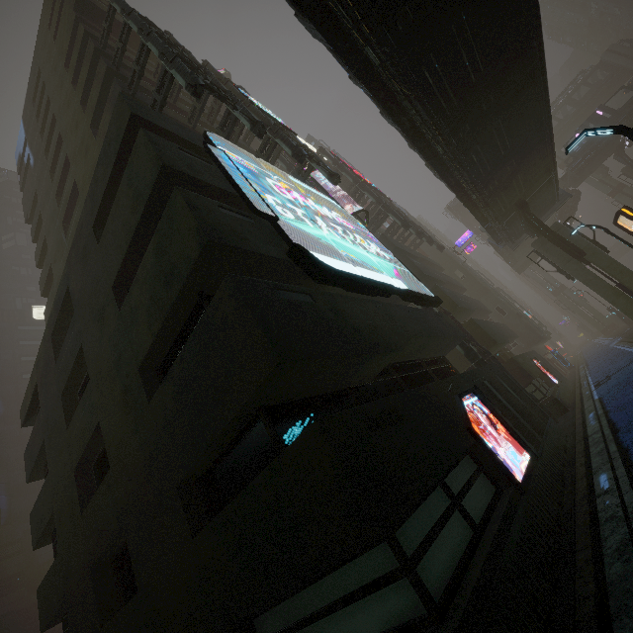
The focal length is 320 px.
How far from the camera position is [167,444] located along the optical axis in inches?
263

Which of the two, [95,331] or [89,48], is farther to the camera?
[89,48]

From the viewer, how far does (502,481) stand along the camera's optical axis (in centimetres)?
651

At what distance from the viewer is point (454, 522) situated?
4.95 metres

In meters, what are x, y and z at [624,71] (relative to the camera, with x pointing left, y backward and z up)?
(-50.07, -51.44, 39.78)

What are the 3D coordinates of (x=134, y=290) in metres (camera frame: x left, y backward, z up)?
(4.72, -8.18, 0.68)

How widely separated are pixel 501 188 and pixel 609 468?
1657 cm

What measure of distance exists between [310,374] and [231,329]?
1.60 m

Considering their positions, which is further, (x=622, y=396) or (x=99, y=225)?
(x=622, y=396)

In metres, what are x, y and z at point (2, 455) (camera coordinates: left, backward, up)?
(35.10, -35.38, -15.53)

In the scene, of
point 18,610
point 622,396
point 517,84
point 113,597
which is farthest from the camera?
point 18,610

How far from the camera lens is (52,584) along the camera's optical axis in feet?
37.5

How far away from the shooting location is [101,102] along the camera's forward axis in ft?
51.6

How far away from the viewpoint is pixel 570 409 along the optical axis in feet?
52.1

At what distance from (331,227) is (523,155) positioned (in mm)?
13022

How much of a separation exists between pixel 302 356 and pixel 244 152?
10.8 metres

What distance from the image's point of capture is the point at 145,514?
715 cm

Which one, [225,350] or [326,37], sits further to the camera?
[326,37]

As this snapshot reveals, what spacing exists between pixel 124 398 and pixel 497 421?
32.2ft

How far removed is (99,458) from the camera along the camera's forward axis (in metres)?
10.7

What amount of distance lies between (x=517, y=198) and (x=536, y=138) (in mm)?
4821

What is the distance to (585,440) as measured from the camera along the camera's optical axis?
403 inches

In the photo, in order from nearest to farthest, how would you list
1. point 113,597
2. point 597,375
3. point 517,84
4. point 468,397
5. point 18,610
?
point 468,397 < point 113,597 < point 517,84 < point 597,375 < point 18,610
